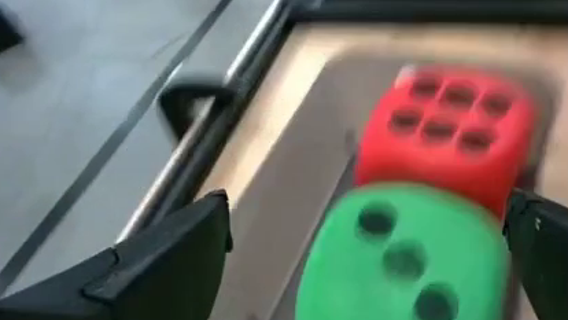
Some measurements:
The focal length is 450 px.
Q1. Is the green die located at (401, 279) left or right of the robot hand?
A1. Right

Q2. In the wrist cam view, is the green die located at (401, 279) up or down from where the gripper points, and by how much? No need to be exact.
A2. Down: 2 inches

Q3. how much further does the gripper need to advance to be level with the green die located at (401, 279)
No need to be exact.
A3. 2 inches

